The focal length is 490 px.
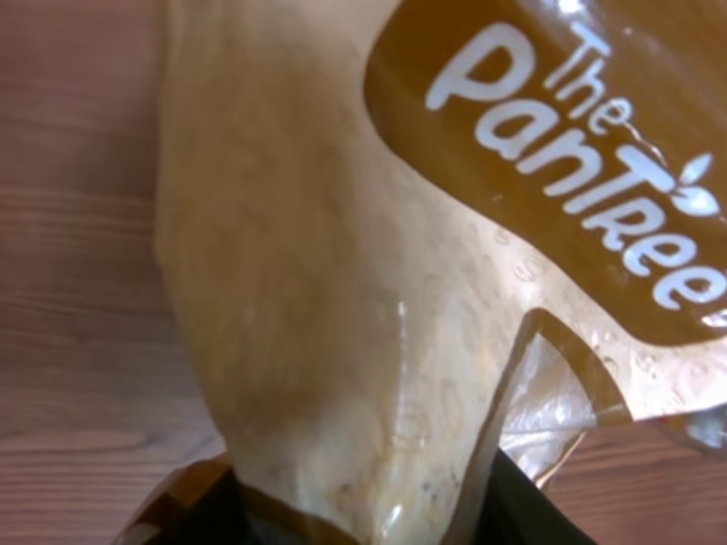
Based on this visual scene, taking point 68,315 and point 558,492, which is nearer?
point 68,315

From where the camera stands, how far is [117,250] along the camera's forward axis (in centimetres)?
32.1

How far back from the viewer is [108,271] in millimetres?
323

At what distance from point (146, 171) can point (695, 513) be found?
53.5 centimetres

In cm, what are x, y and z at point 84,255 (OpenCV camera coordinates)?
(-17.9, -1.1, 31.9)

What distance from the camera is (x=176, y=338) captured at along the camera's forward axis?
1.106ft

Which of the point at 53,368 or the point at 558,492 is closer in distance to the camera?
the point at 53,368

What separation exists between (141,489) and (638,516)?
41.2cm

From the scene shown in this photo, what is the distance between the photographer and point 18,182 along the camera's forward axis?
30.5 centimetres

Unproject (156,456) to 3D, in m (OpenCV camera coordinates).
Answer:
(-0.146, 0.130, 0.351)

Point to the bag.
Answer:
[391, 305]

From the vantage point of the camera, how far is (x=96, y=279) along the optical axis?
12.71 inches

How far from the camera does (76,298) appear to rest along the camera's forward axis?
1.060 ft

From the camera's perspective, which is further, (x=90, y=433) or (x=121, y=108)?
(x=90, y=433)

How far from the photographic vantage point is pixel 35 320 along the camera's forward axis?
1.056 feet

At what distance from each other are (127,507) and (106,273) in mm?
172

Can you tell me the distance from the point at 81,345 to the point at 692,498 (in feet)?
1.696

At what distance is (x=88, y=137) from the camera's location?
1.005 ft
